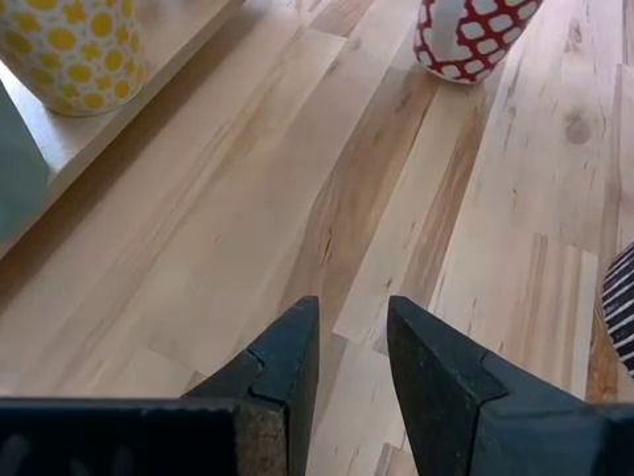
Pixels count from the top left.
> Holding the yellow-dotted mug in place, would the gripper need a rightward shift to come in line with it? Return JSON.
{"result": false}
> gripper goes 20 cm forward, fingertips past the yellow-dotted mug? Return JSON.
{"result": true}
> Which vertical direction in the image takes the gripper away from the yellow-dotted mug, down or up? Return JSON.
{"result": "down"}
